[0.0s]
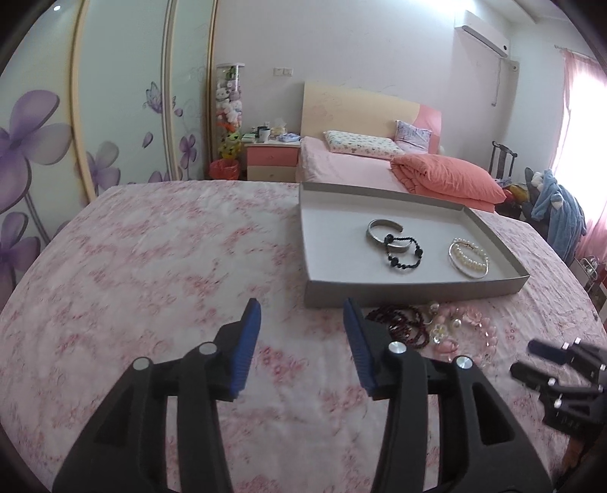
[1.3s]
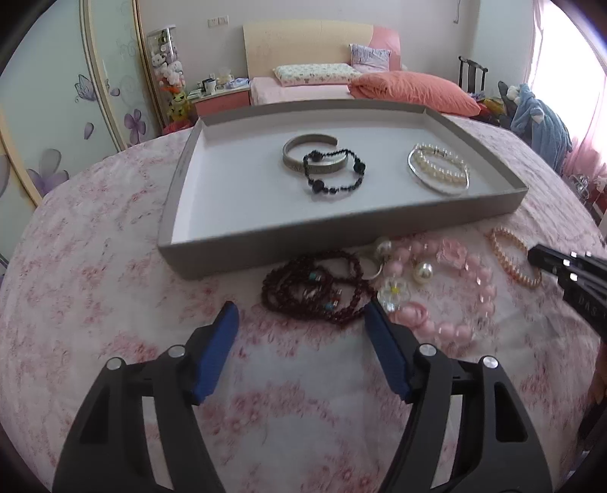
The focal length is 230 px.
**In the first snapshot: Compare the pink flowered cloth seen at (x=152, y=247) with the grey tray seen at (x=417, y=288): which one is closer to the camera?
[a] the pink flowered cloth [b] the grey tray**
b

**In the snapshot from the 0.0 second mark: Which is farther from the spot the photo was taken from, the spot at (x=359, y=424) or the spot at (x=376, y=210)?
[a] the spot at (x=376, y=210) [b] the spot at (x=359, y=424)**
a

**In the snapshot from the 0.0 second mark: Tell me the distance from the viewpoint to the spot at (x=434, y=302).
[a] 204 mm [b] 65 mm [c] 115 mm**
a

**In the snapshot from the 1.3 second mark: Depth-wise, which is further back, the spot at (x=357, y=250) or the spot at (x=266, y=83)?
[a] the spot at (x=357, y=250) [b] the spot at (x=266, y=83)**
b

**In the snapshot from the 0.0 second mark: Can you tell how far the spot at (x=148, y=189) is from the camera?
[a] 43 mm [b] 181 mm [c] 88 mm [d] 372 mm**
d

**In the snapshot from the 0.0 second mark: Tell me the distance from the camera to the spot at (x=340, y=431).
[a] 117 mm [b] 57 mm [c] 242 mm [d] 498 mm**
a

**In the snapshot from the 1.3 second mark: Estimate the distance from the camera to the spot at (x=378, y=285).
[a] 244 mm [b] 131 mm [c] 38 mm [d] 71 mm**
b

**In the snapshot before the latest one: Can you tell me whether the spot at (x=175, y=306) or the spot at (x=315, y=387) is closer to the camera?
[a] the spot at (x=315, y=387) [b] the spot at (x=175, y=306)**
a

